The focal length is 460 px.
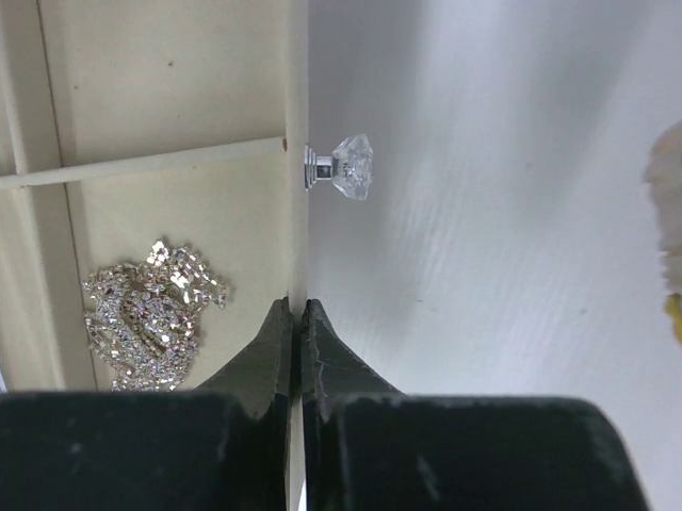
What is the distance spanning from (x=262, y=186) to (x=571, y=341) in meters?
0.17

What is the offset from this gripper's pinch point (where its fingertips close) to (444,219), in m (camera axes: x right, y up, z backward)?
(0.062, 0.034, -0.068)

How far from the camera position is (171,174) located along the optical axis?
141 mm

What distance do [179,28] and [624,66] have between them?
0.575 ft

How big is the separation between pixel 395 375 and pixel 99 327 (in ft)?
0.48

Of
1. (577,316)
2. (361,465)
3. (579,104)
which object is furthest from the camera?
(577,316)

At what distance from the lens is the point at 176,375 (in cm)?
16.1

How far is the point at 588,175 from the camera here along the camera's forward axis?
209 millimetres

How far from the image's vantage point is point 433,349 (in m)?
0.24

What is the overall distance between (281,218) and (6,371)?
0.394 ft

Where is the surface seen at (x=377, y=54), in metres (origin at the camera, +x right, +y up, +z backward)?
(0.015, 0.085, -0.198)

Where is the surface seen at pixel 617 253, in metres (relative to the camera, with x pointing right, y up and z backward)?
(0.124, 0.001, -0.218)

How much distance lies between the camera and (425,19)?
193mm

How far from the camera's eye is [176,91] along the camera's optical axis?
0.14 metres

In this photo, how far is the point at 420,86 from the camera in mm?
201

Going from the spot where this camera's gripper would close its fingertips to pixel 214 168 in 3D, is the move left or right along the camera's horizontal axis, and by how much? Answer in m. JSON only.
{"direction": "left", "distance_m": 0.025}

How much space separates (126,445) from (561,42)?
8.59 inches

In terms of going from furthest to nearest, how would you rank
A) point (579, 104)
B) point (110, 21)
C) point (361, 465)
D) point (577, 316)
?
1. point (577, 316)
2. point (579, 104)
3. point (110, 21)
4. point (361, 465)

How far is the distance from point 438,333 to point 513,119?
105 millimetres

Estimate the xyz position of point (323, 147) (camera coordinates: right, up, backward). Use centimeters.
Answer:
(-0.8, 4.9, -20.9)

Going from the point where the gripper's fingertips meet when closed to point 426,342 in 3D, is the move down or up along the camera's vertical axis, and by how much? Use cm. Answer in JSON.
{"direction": "down", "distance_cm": 2.6}

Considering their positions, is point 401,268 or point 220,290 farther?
point 401,268

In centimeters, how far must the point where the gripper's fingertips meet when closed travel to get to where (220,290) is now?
2.7

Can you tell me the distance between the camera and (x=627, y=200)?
0.694ft

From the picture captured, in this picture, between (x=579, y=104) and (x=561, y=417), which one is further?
(x=579, y=104)

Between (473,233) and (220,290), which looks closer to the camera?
(220,290)

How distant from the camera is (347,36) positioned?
19.6cm
